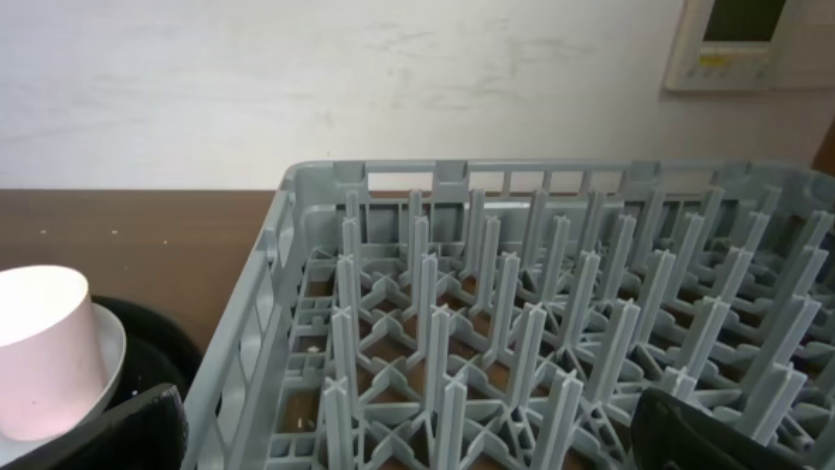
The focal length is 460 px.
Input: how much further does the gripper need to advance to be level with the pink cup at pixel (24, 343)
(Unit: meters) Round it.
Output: 0.12 meters.
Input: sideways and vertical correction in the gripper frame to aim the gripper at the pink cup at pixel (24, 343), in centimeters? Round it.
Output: 19 centimeters left and 7 centimeters down.
